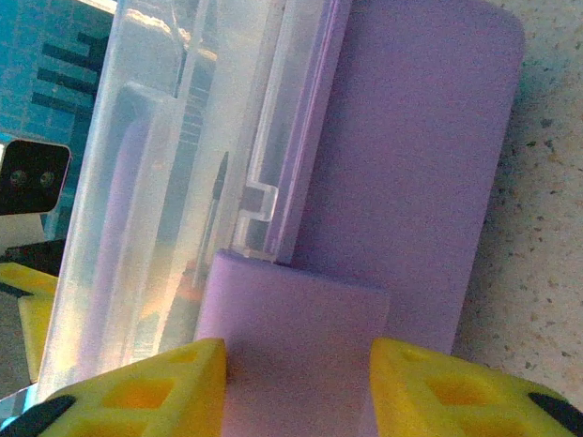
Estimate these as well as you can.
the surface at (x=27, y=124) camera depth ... 0.63 metres
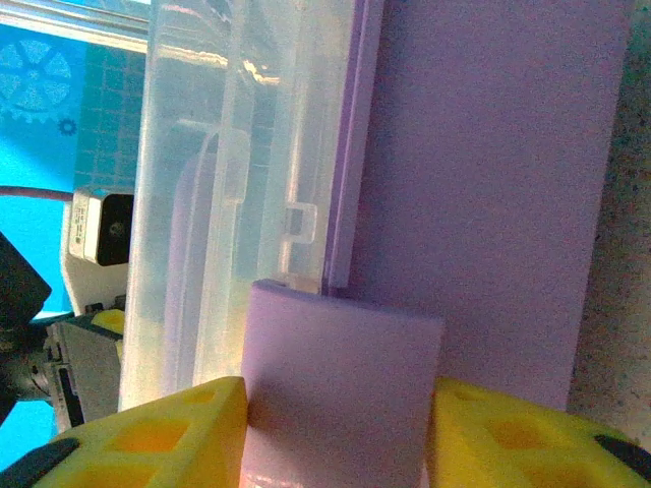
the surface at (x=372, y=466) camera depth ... 0.08 metres
